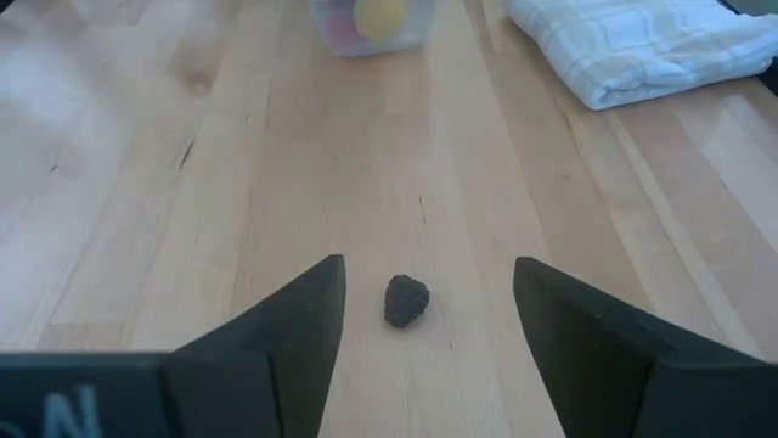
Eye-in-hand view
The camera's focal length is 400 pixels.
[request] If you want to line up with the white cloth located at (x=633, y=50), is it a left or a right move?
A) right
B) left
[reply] A
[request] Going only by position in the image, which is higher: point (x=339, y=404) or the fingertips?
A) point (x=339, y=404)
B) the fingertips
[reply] B
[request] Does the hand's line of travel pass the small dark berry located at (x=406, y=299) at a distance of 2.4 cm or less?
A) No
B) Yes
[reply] A
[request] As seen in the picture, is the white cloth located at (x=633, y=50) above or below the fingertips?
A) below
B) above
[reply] B
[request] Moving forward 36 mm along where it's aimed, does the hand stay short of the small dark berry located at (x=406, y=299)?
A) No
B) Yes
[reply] B
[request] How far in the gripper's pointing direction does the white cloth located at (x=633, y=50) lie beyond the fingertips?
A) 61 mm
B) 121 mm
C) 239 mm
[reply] C
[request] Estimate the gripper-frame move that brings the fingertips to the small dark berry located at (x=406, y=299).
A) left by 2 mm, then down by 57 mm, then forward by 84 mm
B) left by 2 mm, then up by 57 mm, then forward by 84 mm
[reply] A
